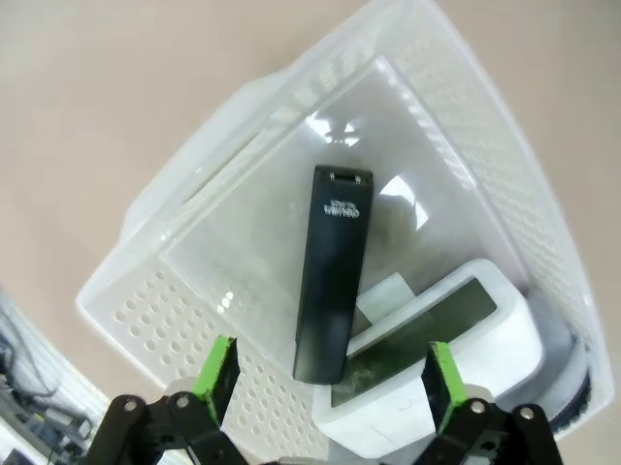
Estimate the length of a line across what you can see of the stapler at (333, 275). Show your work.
Real size ≈ 2.9 cm
Endpoints: (303, 272), (359, 279)
Apparent size = √((359 − 303)² + (279 − 272)²) = 56 px
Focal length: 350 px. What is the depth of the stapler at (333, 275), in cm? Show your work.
Distance from the camera = focal length × real size / apparent size = 350 × 2.9 / 56 = 18.1 cm
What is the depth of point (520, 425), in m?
0.078
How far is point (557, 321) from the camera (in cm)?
16.8
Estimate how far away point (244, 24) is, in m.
0.173
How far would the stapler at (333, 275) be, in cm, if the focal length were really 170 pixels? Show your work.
Distance from the camera = focal length × real size / apparent size = 170 × 2.9 / 56 = 8.8 cm
